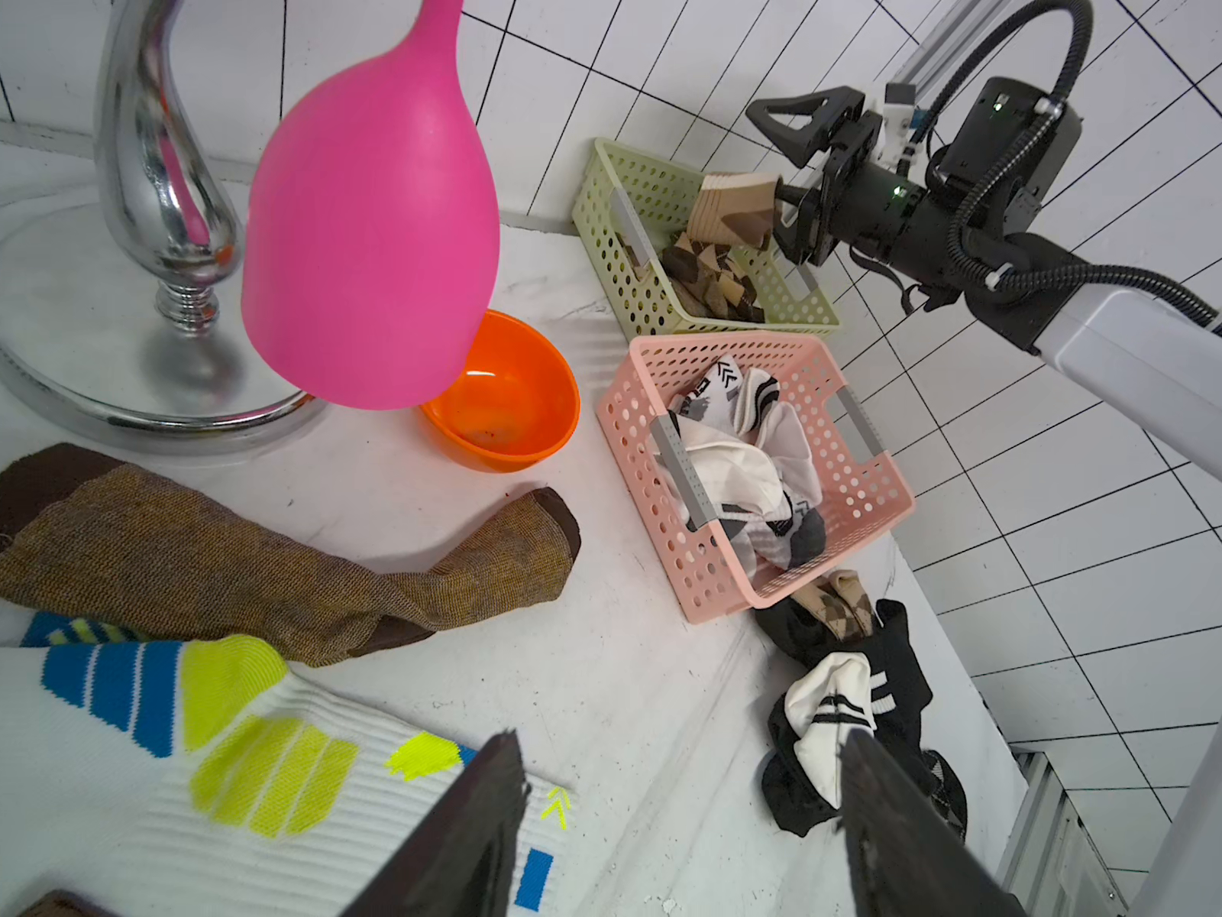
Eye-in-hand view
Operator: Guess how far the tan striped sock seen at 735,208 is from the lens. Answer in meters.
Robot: about 0.532 meters
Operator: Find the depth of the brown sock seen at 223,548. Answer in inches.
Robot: about 9.0 inches
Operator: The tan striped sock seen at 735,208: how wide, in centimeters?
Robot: about 8.7 centimeters
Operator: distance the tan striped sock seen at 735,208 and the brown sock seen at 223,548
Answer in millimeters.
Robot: about 494 millimeters
